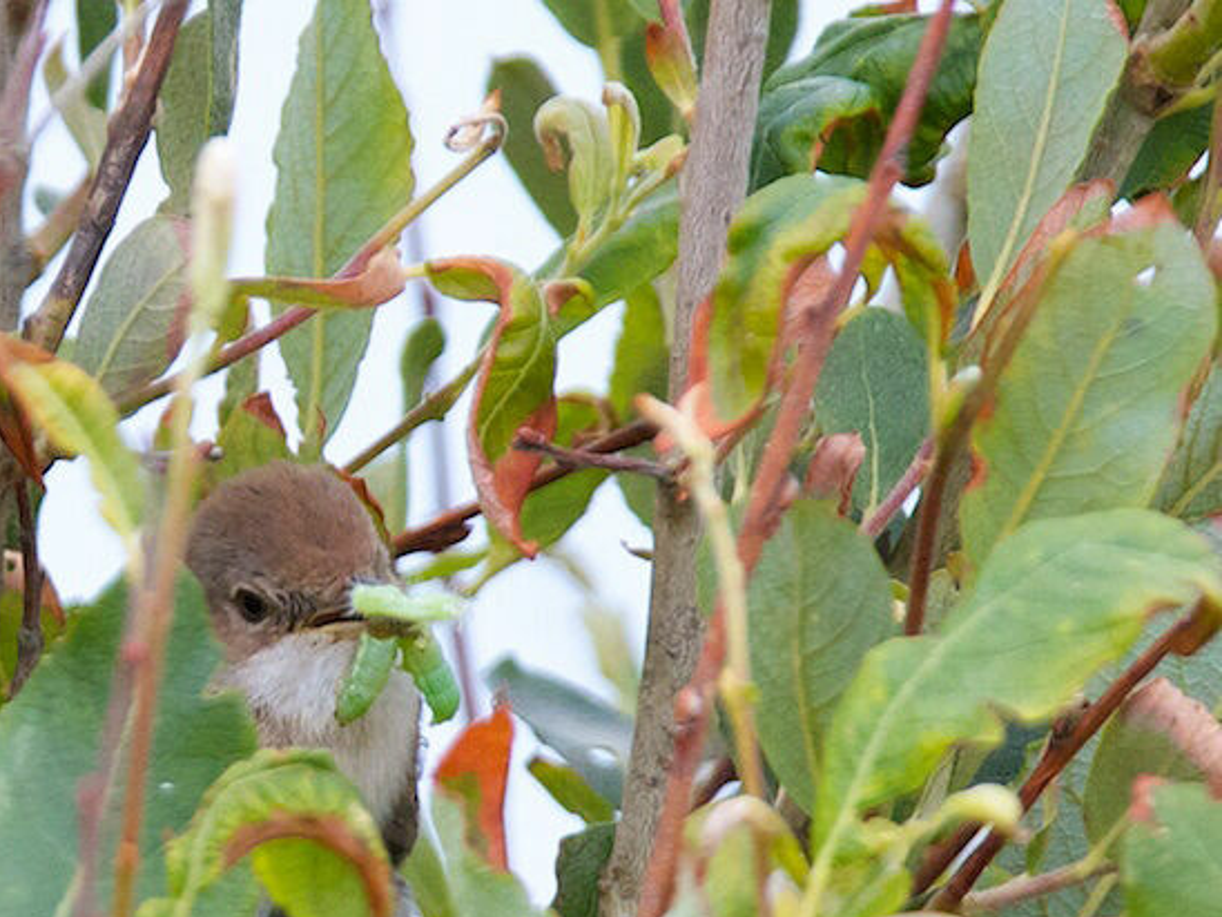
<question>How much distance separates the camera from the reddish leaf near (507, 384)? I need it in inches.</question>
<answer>About 25.3 inches from the camera.</answer>
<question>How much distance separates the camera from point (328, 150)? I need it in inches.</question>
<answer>About 28.6 inches from the camera.</answer>
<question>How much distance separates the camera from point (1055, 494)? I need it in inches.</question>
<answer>About 22.2 inches from the camera.</answer>
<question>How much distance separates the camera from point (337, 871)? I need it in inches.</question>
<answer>About 21.1 inches from the camera.</answer>
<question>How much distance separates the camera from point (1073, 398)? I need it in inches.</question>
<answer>About 22.1 inches from the camera.</answer>
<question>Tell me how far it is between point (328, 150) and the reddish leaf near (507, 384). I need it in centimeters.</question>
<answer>Estimated: 10.6 centimeters.</answer>
